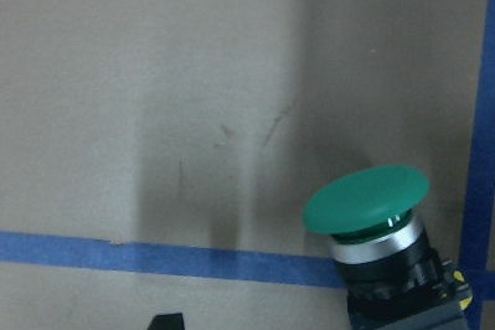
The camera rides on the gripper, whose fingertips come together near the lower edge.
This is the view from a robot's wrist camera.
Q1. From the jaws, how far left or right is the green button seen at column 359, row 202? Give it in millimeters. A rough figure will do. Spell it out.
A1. One millimetre to the right.

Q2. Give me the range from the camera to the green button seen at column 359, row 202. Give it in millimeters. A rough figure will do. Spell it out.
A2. One hundred sixty-one millimetres.

